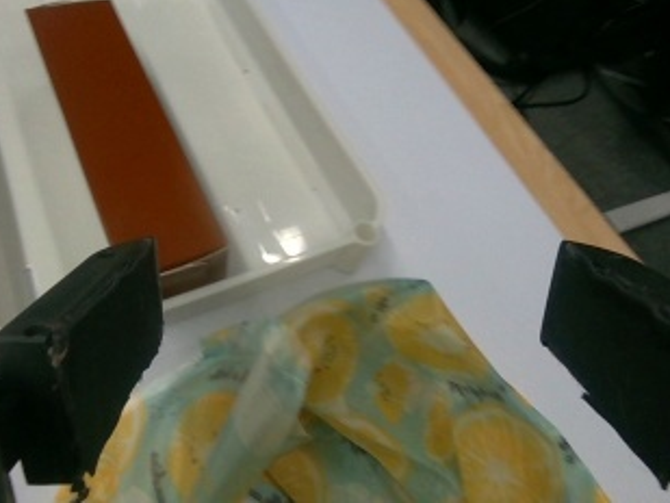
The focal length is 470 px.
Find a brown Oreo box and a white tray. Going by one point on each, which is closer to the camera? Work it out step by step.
Brown Oreo box: at (148, 194), depth ≈ 21.9 cm
White tray: at (287, 187), depth ≈ 30.9 cm
Comparison: 21.9 < 30.9
Closer to the camera: brown Oreo box
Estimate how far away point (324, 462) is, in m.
0.225
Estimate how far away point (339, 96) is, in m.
0.369
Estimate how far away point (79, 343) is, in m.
0.065
